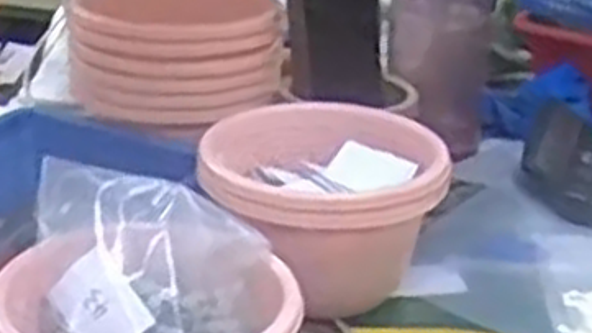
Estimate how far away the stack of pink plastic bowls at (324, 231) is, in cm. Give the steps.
Endpoints: (196, 176), (452, 176)
True span ≈ 16.1 cm
Apparent span = 452 - 196 = 256 px
Focal length ≈ 1150 px
Distance = focal length × true span / apparent span = 1150 × 16.1 / 256 = 72.3 cm
